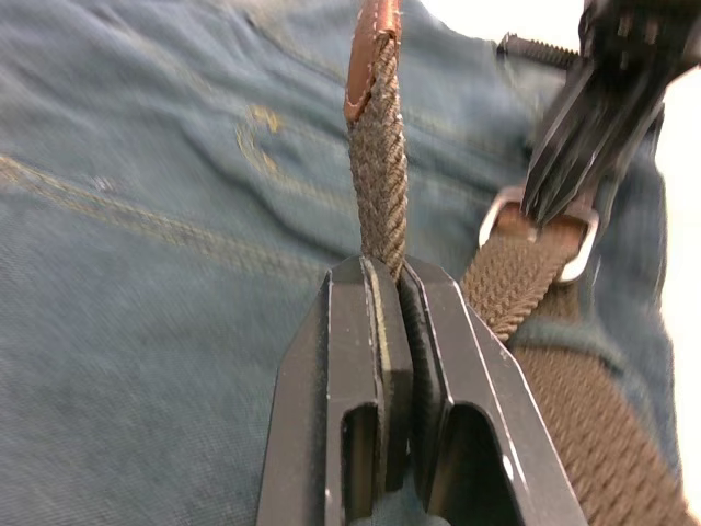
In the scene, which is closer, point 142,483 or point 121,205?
point 142,483

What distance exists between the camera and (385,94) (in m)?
0.082

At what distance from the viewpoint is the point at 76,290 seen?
15.5cm

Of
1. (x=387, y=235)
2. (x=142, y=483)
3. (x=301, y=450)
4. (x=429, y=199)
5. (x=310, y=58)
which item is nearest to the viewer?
(x=301, y=450)

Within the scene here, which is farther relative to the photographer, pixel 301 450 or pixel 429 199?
pixel 429 199

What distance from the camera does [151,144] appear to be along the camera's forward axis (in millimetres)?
210

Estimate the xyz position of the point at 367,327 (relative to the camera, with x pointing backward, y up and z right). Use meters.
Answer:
(-0.065, -0.010, 0.002)

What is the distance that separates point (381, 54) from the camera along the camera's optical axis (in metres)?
0.082

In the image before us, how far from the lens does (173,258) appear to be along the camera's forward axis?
0.561 feet

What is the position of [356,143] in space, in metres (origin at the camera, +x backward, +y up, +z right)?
(-0.092, 0.025, 0.001)

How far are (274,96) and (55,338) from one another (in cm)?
18.4

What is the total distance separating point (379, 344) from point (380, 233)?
0.026 m

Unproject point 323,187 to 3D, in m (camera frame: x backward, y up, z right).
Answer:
(-0.211, 0.036, -0.013)

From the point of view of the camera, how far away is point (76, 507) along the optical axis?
0.379ft

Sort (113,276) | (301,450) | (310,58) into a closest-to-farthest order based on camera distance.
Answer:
(301,450), (113,276), (310,58)

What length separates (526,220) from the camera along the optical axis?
18.9 cm

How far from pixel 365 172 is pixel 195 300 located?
0.329 feet

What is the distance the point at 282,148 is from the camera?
8.95 inches

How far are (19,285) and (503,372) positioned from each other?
16.8cm

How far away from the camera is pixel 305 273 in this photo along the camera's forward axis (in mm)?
179

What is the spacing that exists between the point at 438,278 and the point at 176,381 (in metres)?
0.105

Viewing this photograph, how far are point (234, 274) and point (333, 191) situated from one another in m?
0.068

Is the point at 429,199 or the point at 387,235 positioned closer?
the point at 387,235
